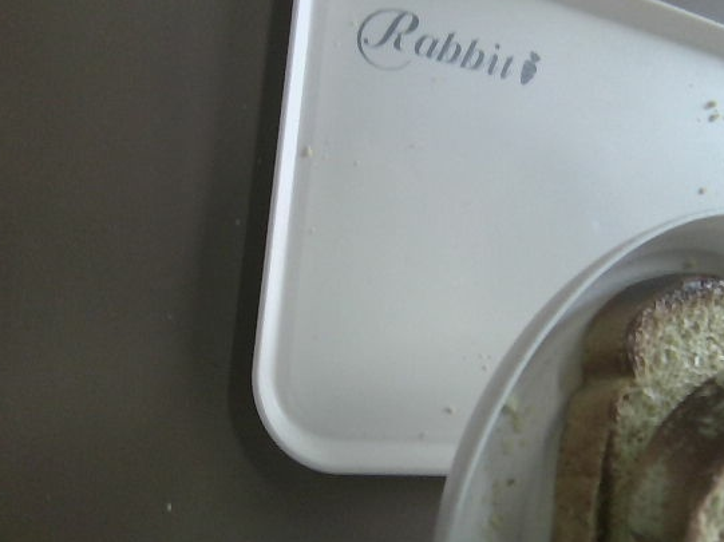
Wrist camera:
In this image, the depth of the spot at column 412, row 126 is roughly 10.3 in.
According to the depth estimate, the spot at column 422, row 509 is 9.8 in from the camera.
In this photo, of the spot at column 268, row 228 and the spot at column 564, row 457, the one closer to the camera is the spot at column 564, row 457.
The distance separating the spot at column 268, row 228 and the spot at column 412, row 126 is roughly 3.0 in.
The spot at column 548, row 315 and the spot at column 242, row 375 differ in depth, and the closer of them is the spot at column 548, row 315.
